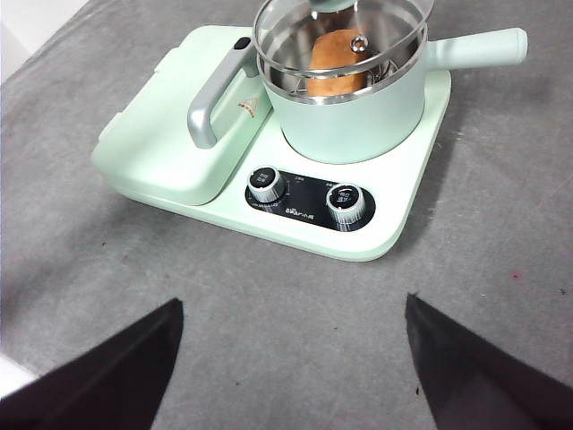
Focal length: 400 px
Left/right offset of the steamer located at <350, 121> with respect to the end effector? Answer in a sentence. The lateral offset of the steamer located at <350, 121> from the gripper fingertips is 5.0 cm right.
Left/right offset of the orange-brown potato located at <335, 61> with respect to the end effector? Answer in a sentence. The lateral offset of the orange-brown potato located at <335, 61> from the gripper fingertips is 3.7 cm right.
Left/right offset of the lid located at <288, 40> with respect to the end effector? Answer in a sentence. The lateral offset of the lid located at <288, 40> from the gripper fingertips is 0.5 cm left.
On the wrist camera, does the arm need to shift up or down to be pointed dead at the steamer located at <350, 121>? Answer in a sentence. To point right at the steamer located at <350, 121>, the image-frame shift for the gripper is up.
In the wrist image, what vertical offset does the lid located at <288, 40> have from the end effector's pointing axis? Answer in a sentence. For the arm to point straight at the lid located at <288, 40>, its up/down shift in the gripper's own frame is 8.7 cm up.
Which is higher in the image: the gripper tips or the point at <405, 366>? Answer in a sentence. In the image, the gripper tips appear higher than the point at <405, 366>.
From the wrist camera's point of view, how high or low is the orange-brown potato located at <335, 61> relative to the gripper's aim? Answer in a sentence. To line the gripper up with the orange-brown potato located at <335, 61> in its own frame, it must move 6.8 cm up.
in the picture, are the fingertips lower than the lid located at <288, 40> Yes.
